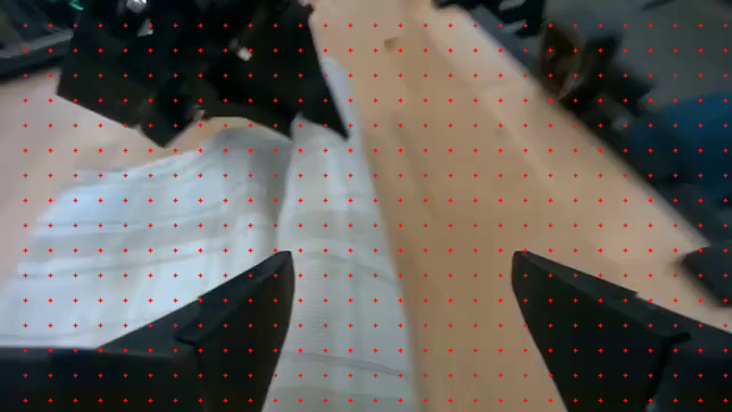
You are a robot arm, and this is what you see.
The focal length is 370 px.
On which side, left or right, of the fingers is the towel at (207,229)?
I'd say left.
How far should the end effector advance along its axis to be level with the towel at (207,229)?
About 12.3 centimeters, forward only.
